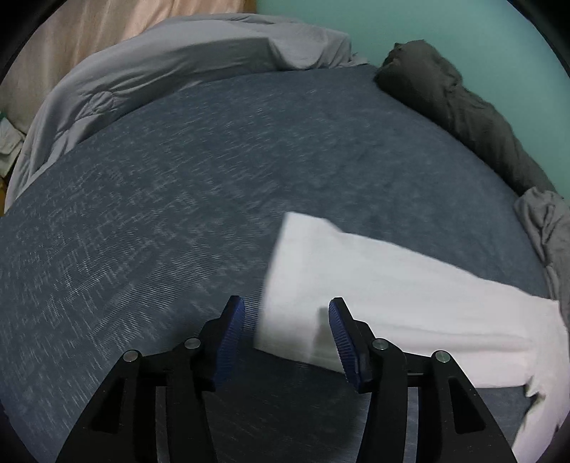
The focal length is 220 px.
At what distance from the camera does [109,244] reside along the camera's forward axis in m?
0.138

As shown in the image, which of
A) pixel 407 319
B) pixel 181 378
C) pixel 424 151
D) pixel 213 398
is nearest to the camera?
pixel 181 378

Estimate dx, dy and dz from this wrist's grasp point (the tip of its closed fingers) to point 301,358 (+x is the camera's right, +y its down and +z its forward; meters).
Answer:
(0.010, 0.037, -0.006)

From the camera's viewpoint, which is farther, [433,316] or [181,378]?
[433,316]

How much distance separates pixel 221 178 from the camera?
0.193 metres

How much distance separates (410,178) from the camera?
26.6cm

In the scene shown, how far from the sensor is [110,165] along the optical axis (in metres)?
0.180

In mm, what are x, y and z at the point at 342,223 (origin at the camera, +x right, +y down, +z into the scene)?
(50, -18, 192)

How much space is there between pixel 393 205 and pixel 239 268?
0.179 meters

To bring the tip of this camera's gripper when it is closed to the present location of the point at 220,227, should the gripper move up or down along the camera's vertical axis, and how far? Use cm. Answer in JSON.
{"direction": "up", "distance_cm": 4.8}

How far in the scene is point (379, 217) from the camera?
8.17 inches

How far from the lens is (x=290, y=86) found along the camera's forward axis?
364mm

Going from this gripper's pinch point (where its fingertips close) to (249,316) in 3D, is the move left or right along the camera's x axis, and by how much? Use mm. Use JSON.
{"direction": "left", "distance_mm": 23}

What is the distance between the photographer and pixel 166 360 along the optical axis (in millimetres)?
66

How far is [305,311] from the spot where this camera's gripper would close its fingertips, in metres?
0.021

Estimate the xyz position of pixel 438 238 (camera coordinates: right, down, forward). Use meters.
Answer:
(0.179, -0.006, 0.214)

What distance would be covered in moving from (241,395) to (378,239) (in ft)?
0.552

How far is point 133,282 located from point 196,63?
1.234 feet

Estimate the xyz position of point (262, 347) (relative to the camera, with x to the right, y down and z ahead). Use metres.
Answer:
(-0.015, 0.064, 0.124)

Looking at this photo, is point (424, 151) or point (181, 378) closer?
point (181, 378)

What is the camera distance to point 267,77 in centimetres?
37.6

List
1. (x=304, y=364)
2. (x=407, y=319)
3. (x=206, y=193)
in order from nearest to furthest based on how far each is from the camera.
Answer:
1. (x=304, y=364)
2. (x=407, y=319)
3. (x=206, y=193)

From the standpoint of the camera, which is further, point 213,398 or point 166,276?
point 166,276

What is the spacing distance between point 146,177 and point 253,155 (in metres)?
0.113

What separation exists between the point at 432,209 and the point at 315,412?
266 millimetres

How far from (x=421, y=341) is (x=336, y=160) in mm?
212

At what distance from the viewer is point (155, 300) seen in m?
0.126
